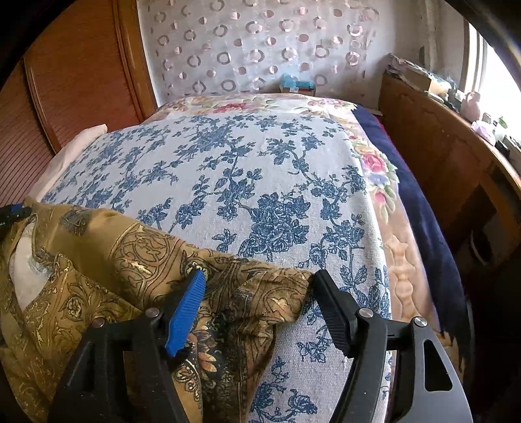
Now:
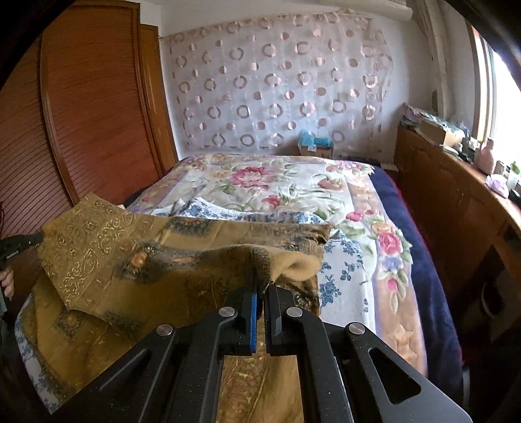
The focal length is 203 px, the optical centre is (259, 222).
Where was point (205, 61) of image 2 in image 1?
[185, 14]
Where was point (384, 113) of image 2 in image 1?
[368, 60]
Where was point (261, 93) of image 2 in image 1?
[242, 40]
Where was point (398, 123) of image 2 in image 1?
[383, 71]
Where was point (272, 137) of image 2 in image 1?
[253, 81]
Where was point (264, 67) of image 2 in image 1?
[245, 16]
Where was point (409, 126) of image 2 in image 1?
[394, 74]
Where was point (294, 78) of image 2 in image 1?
[276, 26]
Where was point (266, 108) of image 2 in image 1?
[247, 54]
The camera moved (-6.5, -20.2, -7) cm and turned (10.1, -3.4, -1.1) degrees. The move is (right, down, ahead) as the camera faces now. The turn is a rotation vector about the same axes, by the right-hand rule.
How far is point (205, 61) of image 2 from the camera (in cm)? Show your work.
Match in image 1: (185, 14)
Lens distortion: too large to triangulate
Estimated depth ≈ 147.3 cm
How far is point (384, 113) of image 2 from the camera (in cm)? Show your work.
Match in image 1: (368, 60)
Lens distortion: too large to triangulate
Estimated depth ≈ 147.6 cm
